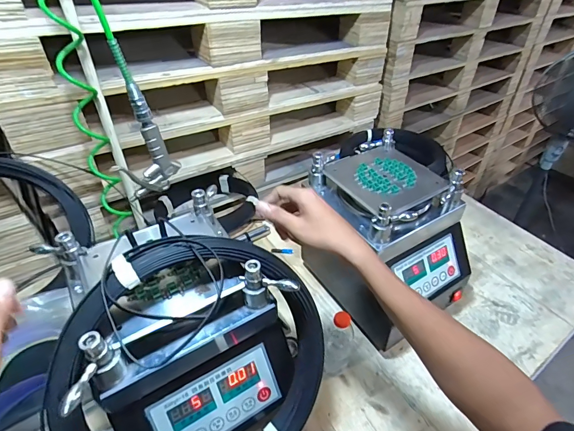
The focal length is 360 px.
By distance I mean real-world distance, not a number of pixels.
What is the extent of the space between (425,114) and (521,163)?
48.70 inches

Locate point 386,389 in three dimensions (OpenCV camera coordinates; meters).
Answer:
(0.174, 0.301, 0.604)

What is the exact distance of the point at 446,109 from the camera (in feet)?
4.76

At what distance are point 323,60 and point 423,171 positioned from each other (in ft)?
1.79

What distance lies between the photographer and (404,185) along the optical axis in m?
0.59

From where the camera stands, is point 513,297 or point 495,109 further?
point 495,109

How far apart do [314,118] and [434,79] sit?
61.5 cm

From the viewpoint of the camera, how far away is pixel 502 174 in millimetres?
2217

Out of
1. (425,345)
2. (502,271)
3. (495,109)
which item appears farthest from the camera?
(495,109)

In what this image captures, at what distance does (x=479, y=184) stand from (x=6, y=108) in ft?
6.78

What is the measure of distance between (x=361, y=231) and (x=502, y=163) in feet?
6.87

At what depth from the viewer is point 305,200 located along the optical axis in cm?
44.1

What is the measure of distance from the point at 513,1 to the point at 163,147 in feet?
5.58

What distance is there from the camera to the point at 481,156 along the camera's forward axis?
6.061 ft

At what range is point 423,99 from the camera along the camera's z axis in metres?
1.37

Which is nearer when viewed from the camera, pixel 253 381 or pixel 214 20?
pixel 253 381

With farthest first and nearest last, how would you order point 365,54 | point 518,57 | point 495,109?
point 495,109 > point 518,57 > point 365,54

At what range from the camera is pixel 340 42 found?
1.07m

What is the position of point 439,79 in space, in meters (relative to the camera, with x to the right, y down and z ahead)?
(0.644, -0.573, 1.443)

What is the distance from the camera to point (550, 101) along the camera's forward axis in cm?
154.9

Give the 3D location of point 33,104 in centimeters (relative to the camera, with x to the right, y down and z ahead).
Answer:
(-48.2, -21.3, 74.0)

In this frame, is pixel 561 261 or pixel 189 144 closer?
pixel 561 261

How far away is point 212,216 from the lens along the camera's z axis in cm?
57.7
